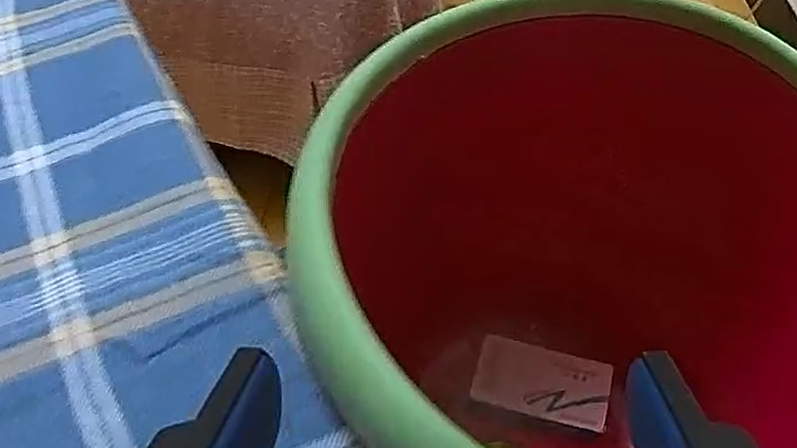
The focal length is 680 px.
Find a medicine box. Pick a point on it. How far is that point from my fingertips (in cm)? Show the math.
Where the fingertips would meet: pixel (460, 364), depth ≈ 13.1 cm
Medicine box: pixel (542, 385), depth ≈ 41.2 cm
Forward = object depth - fingertip depth = 41.2 - 13.1 = 28.1 cm
Right of the fingertips ≈ 5.1 cm
Down from the fingertips ≈ 8.9 cm
Straight-line distance = sqrt(forward^2 + right^2 + down^2) = sqrt(28.1^2 + 5.1^2 + 8.9^2) = 29.9 cm
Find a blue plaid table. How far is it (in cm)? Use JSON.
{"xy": [28, 230], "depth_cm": 19.9}
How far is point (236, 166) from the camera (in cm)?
89.9
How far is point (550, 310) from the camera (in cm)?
43.2
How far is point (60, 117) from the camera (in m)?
0.237
